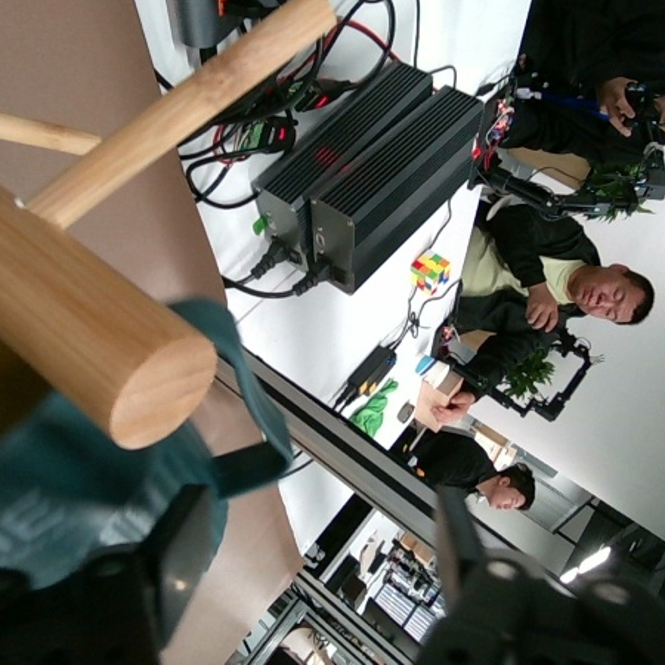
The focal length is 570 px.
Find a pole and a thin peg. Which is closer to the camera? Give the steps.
Pole: pixel (104, 355), depth ≈ 9.6 cm
Thin peg: pixel (186, 105), depth ≈ 12.4 cm
Compare the depths: 9.6 < 12.4
Closer: pole
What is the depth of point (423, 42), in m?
0.716
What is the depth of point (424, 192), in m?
0.646
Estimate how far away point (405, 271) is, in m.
1.104
